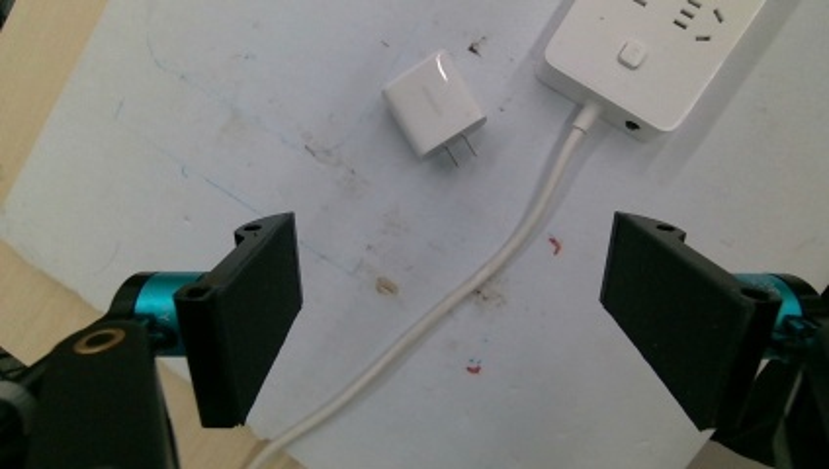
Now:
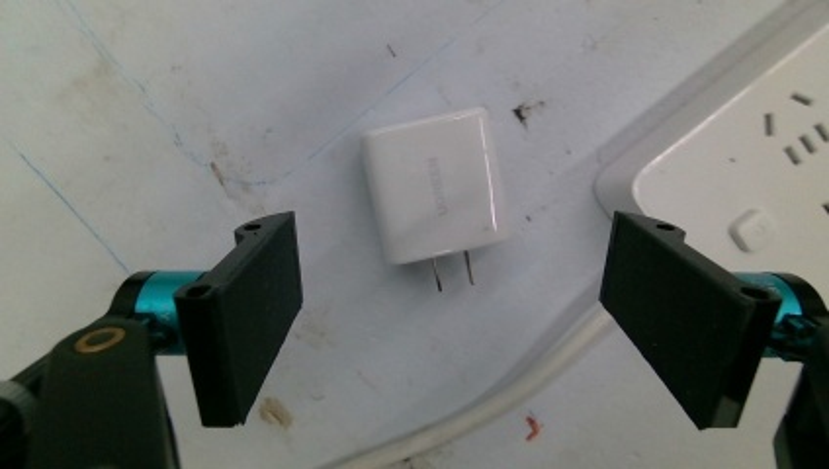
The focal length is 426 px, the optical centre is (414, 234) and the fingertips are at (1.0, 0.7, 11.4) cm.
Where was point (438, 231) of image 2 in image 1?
[440, 126]
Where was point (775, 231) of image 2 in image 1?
[646, 49]
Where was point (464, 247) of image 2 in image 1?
[459, 129]
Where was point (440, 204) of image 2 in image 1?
[436, 109]
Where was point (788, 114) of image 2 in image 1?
out of view
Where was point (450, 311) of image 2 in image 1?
[472, 184]
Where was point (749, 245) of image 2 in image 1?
[631, 63]
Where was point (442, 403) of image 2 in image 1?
[489, 246]
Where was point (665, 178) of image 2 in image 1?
[563, 45]
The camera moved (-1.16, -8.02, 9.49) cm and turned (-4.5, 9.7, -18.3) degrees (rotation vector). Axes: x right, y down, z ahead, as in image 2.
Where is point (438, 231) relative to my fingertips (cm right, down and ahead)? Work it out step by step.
Same point in image 1: (440, 126)
Lens distortion: small
Without the rotation = (440, 126) rotated by (4.5, -9.7, 18.3) degrees = (407, 93)
Disparity in y = 93 − 231 = -138 px
Pixels from centre = 93 − 234 = -141 px
Depth = (focal length × move down − pixels from centre × move ahead) / disparity = (426 × (-8.02) − (-141) × 9.49) / (-138) = (-3416.52 − (-1338.09)) / (-138) = -2078.43 / (-138) = 15.1 cm
Right of the camera = (x − centre x) × depth / focal length = (438 − 414) × 15.1 / 426 = 0.9 cm
Down from the camera = (y − centre y) × depth / focal length = (231 − 234) × 15.1 / 426 = -0.1 cm
Offset = (right, down, depth) − fingertips = (0.9, -0.1, 15.1) − (1.0, 0.7, 11.4) = (-0.1, -0.8, 3.7) cm
Would closing now pinch that exact spot? no
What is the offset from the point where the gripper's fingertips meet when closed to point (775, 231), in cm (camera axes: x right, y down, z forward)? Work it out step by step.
Same point in image 1: (646, 49)
Lens distortion: small
Without the rotation = (646, 49) rotated by (4.5, -9.7, 18.3) degrees = (613, 94)
Disparity in x = 613 − 775 = -162 px
Pixels from centre = 613 − 414 = 199 px
Depth = (focal length × move right − pixels from centre × move ahead) / disparity = (426 × (-1.16) − 199 × 9.49) / (-162) = (-494.16 − 1888.51) / (-162) = -2382.67 / (-162) = 14.7 cm
Right of the camera = (x − centre x) × depth / focal length = (775 − 414) × 14.7 / 426 = 12.5 cm
Down from the camera = (y − centre y) × depth / focal length = (231 − 234) × 14.7 / 426 = -0.1 cm
Offset = (right, down, depth) − fingertips = (12.5, -0.1, 14.7) − (1.0, 0.7, 11.4) = (11.5, -0.8, 3.3) cm
Would closing now pinch that exact spot? no
